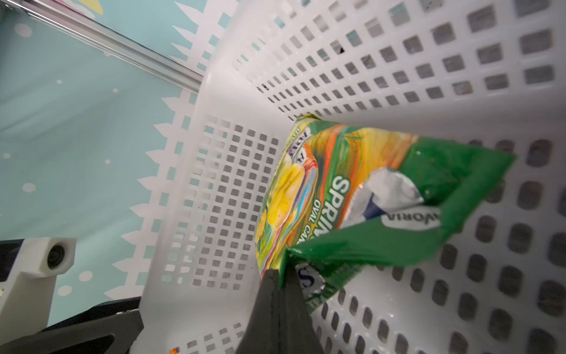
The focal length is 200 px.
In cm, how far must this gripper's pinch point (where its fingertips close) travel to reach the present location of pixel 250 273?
15.0

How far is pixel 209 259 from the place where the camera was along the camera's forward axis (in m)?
0.22

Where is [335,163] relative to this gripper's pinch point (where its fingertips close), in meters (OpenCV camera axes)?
(0.034, -0.055, 0.025)

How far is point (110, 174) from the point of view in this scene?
16.53 inches

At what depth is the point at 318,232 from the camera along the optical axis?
120 millimetres

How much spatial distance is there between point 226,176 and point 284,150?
0.248 feet

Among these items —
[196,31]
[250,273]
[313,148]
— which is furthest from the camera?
[196,31]

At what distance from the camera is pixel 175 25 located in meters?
0.31

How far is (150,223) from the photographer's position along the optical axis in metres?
0.47

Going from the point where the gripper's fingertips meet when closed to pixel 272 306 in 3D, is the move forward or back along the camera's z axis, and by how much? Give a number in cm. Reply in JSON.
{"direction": "back", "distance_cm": 2.3}

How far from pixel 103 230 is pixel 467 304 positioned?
571 mm

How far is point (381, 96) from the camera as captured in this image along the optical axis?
0.413 feet

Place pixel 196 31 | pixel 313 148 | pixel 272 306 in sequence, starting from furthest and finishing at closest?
pixel 196 31 > pixel 313 148 > pixel 272 306

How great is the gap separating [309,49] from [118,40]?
1.497 ft

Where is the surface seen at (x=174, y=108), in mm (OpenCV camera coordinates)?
(-246, -140, 469)

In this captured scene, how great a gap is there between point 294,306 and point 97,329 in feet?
0.57

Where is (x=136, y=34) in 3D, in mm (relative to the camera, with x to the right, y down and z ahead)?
(-266, -239, 369)

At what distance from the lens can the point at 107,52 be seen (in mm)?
397

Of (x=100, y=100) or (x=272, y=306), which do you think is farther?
(x=100, y=100)

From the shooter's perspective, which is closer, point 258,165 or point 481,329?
point 481,329

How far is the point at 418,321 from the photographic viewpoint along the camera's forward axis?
0.326 feet

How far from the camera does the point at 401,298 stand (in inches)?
4.24

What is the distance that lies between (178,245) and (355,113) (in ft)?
0.68

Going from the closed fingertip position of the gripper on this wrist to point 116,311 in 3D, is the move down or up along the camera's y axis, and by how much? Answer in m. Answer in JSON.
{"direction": "down", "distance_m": 0.056}

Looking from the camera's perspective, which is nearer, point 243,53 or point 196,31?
point 243,53

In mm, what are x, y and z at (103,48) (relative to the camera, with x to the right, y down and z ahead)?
(-345, -225, 388)

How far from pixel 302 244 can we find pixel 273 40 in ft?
0.38
